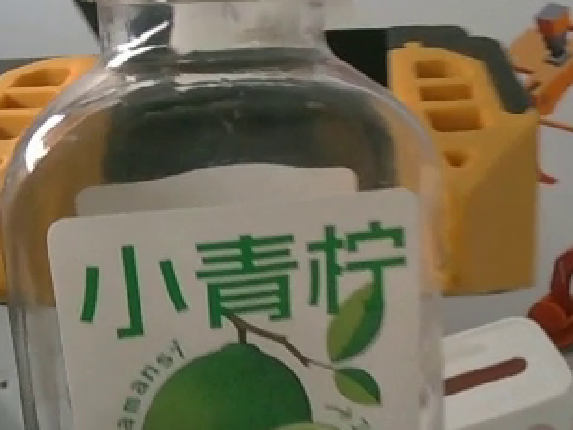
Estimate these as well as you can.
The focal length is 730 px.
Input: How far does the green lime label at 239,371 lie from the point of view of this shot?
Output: 0.104 m
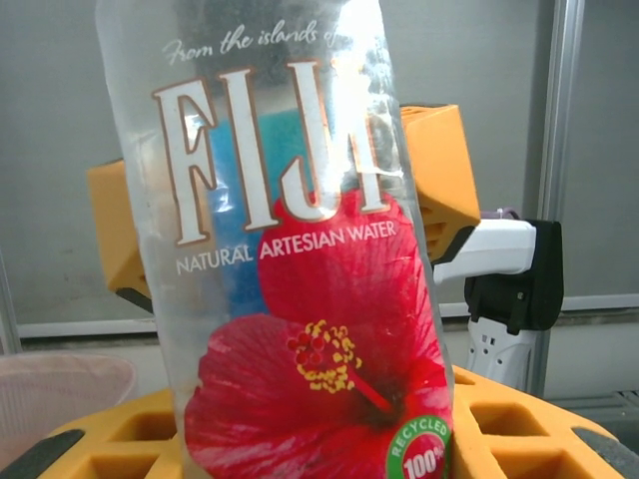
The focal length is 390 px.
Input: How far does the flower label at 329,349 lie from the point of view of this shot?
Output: 0.058 m
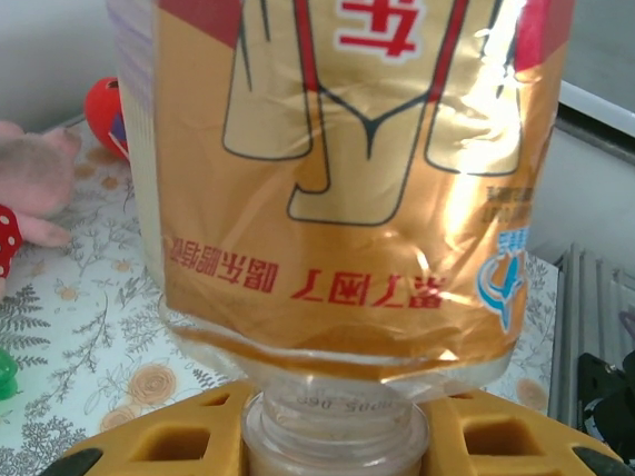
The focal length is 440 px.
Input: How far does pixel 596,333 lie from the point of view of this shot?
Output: 0.596 m
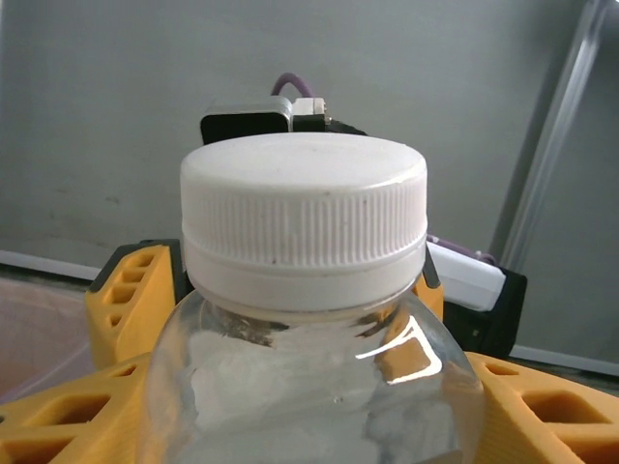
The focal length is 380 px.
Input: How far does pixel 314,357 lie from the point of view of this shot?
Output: 0.066 m
